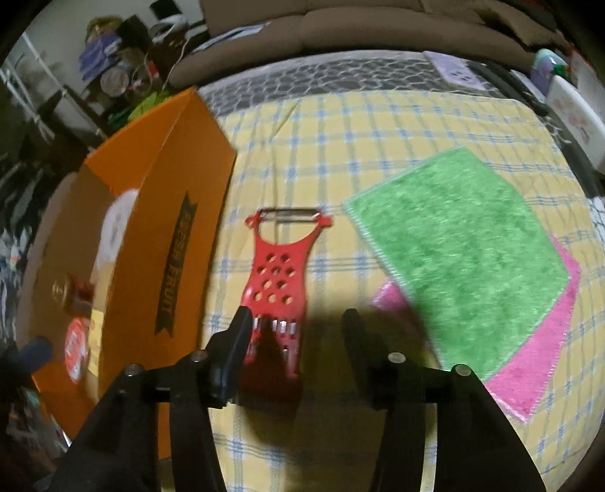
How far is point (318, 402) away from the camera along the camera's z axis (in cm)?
12.6

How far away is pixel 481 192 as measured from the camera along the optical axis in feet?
0.470

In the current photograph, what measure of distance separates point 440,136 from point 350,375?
0.778ft

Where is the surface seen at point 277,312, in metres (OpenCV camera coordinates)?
(-0.013, 0.041, 0.151)

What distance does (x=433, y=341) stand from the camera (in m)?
0.117

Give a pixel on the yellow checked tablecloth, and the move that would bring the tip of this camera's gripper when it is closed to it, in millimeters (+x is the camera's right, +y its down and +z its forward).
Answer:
(340,133), offset (44, -159, 88)

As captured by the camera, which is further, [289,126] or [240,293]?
[289,126]

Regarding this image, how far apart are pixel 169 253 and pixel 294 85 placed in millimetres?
310

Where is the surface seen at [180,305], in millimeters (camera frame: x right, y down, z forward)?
(-78, 36, 140)

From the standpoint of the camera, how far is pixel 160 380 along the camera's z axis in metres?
0.062

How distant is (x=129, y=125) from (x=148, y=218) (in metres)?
0.174

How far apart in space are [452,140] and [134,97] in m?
1.422

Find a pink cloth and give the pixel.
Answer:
[540, 360]

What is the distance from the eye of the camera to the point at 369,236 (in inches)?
6.23

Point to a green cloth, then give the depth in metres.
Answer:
(461, 257), 0.129 metres

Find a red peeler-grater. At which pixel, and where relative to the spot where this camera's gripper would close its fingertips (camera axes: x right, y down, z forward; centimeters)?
(276,288), offset (-1.5, -1.1, 2.9)

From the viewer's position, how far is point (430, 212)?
0.495 ft

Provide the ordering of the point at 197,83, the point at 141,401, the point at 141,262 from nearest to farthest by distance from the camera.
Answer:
1. the point at 141,401
2. the point at 141,262
3. the point at 197,83

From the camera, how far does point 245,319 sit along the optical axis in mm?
101

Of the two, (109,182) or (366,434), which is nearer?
(366,434)

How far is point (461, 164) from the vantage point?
0.528ft

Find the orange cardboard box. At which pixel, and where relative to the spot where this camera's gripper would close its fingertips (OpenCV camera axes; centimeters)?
[151, 235], offset (-8.6, -4.6, -1.3)
